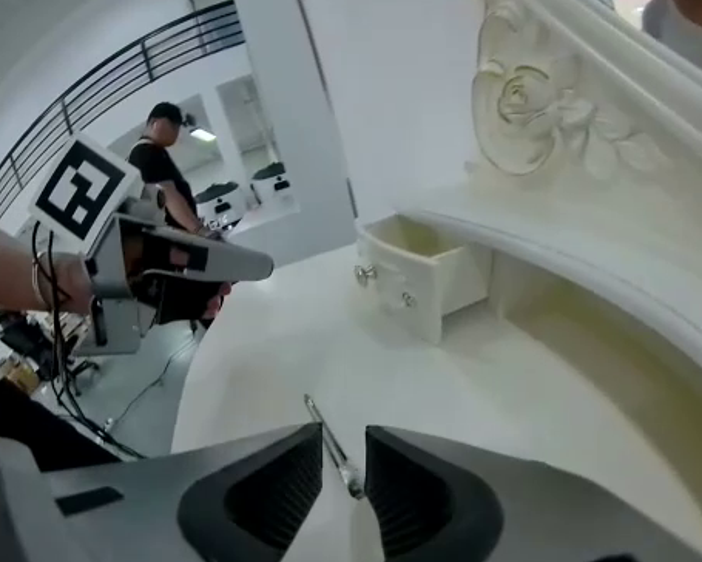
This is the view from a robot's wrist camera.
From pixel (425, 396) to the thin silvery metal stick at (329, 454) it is seventy-six millimetres.
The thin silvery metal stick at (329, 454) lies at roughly one hundred twenty-five millimetres from the camera.
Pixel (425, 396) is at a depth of one hundred forty-six millimetres.
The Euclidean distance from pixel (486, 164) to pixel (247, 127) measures four thousand four hundred ninety-nine millimetres.
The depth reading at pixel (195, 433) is one hundred fifty-three millimetres.
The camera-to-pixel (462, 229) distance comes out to one hundred sixty-seven millimetres.
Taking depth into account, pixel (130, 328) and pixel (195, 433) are one hundred five millimetres apart.
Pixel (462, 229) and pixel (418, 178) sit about three hundred eighty-two millimetres from each other.
